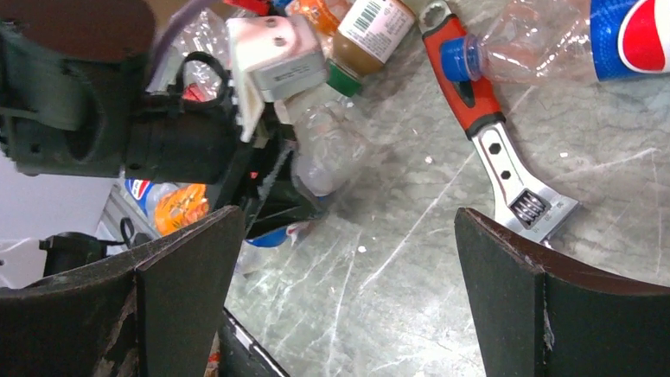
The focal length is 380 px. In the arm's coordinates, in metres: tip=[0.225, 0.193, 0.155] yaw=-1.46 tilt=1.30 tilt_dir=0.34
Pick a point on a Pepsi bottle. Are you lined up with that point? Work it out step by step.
Pepsi bottle: pixel (633, 24)
Going straight down, the gripper lands at: (489, 251)
Gap right in the image ≈ 0.107 m
Gap up in the image ≈ 0.096 m
Image right, in the arm's axes = (cos(yaw), sin(yaw)) = (cos(-1.46), sin(-1.46)) = (0.111, -0.994)
Image up, in the arm's axes = (-sin(yaw), cos(yaw)) = (0.994, 0.111)
Move = gap right * image right + gap up * image up = 0.107 * (0.111, -0.994) + 0.096 * (0.994, 0.111) = (0.107, -0.096) m
New position = tip + move = (0.225, 0.193) + (0.107, -0.096) = (0.332, 0.097) m
Distance to move = sqrt(0.107^2 + (-0.096)^2) = 0.144 m
Lined up (within 0.02 m)? 0.144 >= 0.02, so no
